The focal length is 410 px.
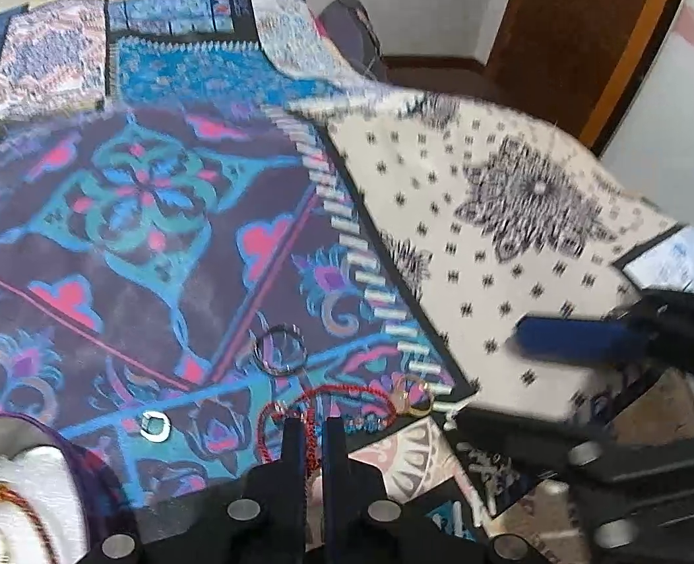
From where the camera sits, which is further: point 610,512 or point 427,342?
point 427,342

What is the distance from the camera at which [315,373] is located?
15.6 centimetres

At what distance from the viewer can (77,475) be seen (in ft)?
0.271

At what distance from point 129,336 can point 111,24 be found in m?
0.539

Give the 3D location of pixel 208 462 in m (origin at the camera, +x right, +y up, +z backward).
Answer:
(-0.047, -0.061, -0.122)

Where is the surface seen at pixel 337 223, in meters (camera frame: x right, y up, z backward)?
(-0.005, 0.029, -0.199)

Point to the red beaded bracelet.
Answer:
[315,409]

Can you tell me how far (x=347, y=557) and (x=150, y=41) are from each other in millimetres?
602

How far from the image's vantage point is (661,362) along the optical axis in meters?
0.131

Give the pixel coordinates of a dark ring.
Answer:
(279, 350)

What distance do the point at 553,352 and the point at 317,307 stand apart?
0.347 ft

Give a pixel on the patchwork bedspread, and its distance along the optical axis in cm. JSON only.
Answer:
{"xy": [513, 202], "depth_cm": 22.1}

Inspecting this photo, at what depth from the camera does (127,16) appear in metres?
0.436

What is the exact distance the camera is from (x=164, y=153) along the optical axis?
0.189 meters

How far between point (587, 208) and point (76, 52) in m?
0.587

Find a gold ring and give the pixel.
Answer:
[412, 398]

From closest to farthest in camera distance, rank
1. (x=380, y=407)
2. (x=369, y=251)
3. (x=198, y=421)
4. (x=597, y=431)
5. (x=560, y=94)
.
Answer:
(x=597, y=431), (x=198, y=421), (x=380, y=407), (x=369, y=251), (x=560, y=94)

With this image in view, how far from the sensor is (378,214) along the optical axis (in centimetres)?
21.2

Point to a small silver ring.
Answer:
[155,424]

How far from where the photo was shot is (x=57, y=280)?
0.464ft

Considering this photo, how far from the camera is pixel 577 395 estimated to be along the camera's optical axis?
0.150 meters

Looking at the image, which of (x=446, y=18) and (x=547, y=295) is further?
(x=446, y=18)

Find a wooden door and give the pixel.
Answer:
(592, 4)
